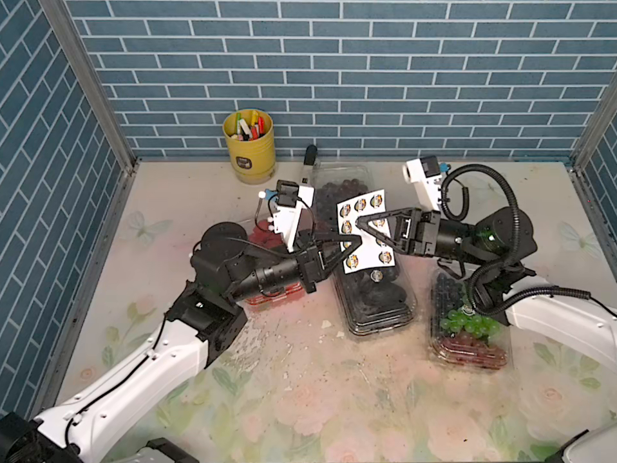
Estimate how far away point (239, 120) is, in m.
1.12
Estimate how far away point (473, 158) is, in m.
1.28
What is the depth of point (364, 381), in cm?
87.7
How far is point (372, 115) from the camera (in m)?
1.16
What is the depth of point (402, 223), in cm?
67.1
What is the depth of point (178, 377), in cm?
53.7
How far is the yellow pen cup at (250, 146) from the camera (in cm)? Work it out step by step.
Actual span ≈ 10.6 cm
Edge pixels: (227, 146), (274, 146)
Span in pixels = 274 − 227 = 47 px
Focal length ≈ 470 px
Depth = focal length × actual span / span in pixels = 470 × 10.6 / 47 = 106.0 cm
